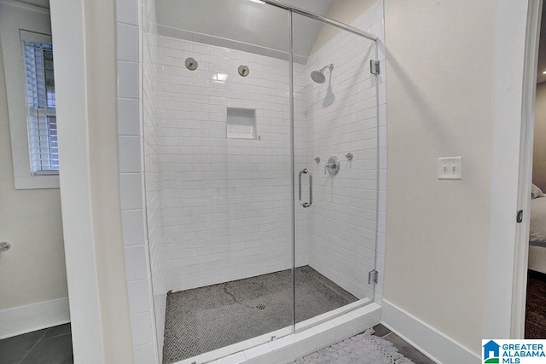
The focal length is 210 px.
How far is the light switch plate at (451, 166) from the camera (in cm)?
121.4
